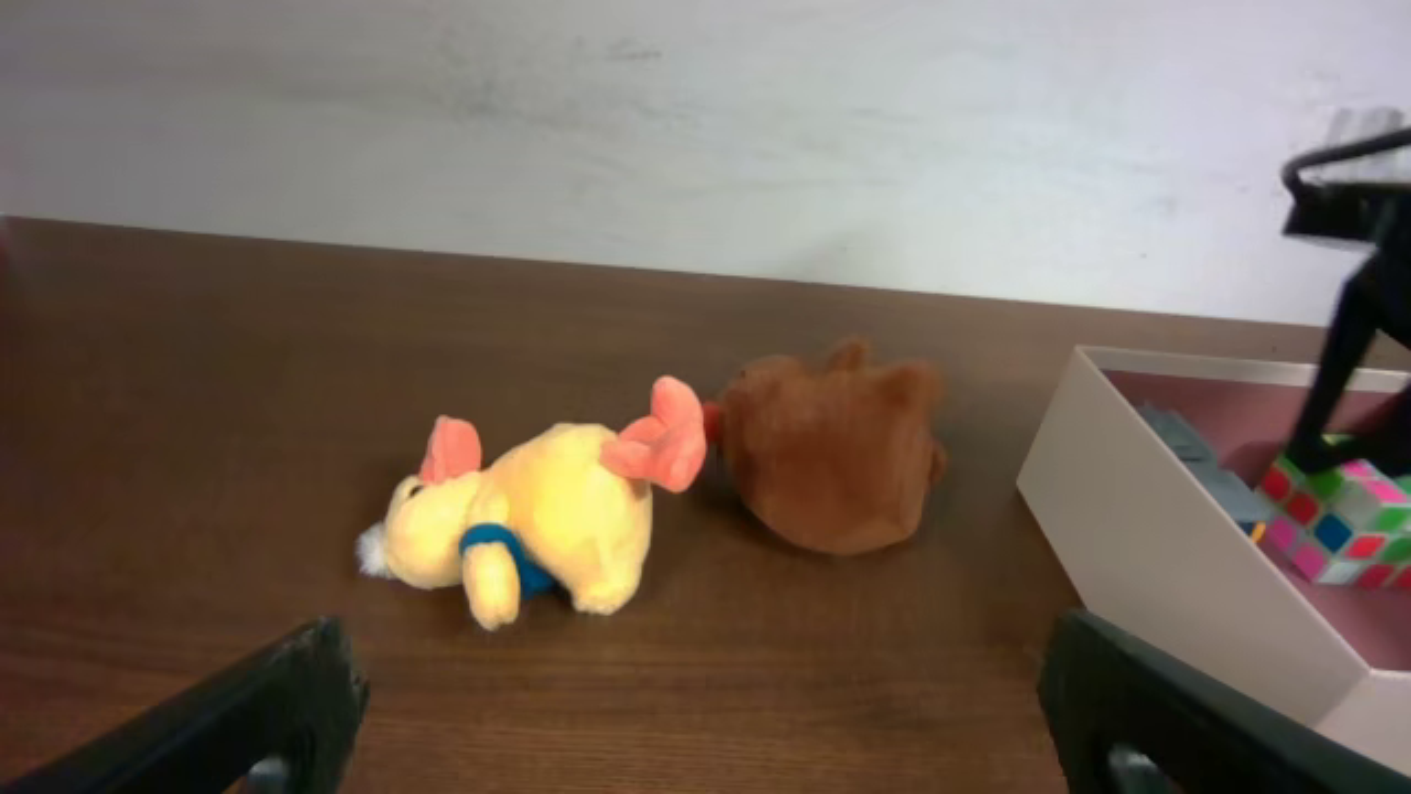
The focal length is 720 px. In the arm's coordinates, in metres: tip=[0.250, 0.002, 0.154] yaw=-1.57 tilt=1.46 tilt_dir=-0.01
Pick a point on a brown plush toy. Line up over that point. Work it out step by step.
Brown plush toy: at (821, 431)
Spot straight below the gripper: below the image
Error right in the image ≈ 0.061 m
Error up in the image ≈ 0.207 m
Image right, in the arm's axes = (cos(yaw), sin(yaw)) = (cos(-1.57), sin(-1.57)) = (0.001, -1.000)
Image up, in the arm's axes = (-sin(yaw), cos(yaw)) = (1.000, 0.001)
Move = error right × image right + error up × image up = 0.061 × (0.001, -1.000) + 0.207 × (1.000, 0.001) = (0.207, -0.061) m
Goal = tip + move = (0.250, 0.002) + (0.207, -0.061) = (0.457, -0.059) m
Distance to move = √(0.207² + (-0.061)²) = 0.216 m
Lined up before the move (within 0.02 m)? 0.216 ≥ 0.02, so no
